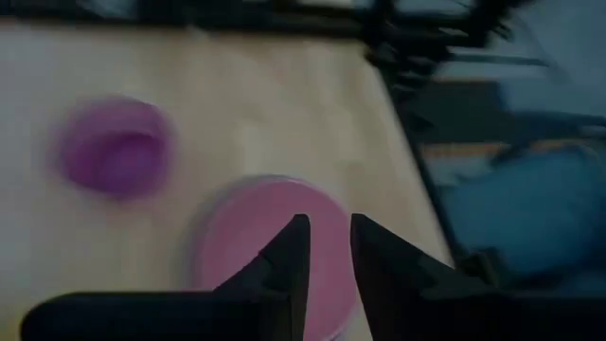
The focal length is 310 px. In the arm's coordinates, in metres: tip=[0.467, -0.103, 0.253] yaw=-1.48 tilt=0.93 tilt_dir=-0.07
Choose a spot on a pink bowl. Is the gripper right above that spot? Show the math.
Pink bowl: pixel (258, 207)
Where the gripper would land: (267, 319)
Error right in the picture ≈ -0.023 m
Error up in the picture ≈ 0.081 m
Picture right, in the arm's axes = (cos(yaw), sin(yaw)) = (cos(-1.48), sin(-1.48)) = (0.091, -0.996)
Picture up, in the arm's axes = (-sin(yaw), cos(yaw)) = (0.996, 0.091)
Move = error right × picture right + error up × picture up = -0.023 × (0.091, -0.996) + 0.081 × (0.996, 0.091) = (0.079, 0.030) m
Goal = tip + move = (0.467, -0.103) + (0.079, 0.030) = (0.546, -0.073) m
Distance to move = √(0.079² + 0.030²) = 0.085 m
Lined up (within 0.02 m)? 0.085 ≥ 0.02, so no
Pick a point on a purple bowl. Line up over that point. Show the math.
Purple bowl: pixel (116, 138)
Where the gripper would land: (267, 319)
Error right in the picture ≈ -0.191 m
Error up in the picture ≈ 0.182 m
Picture right, in the arm's axes = (cos(yaw), sin(yaw)) = (cos(-1.48), sin(-1.48)) = (0.091, -0.996)
Picture up, in the arm's axes = (-sin(yaw), cos(yaw)) = (0.996, 0.091)
Move = error right × picture right + error up × picture up = -0.191 × (0.091, -0.996) + 0.182 × (0.996, 0.091) = (0.164, 0.207) m
Goal = tip + move = (0.467, -0.103) + (0.164, 0.207) = (0.631, 0.104) m
Distance to move = √(0.164² + 0.207²) = 0.264 m
Lined up to begin with (within 0.02 m)? 0.264 ≥ 0.02, so no
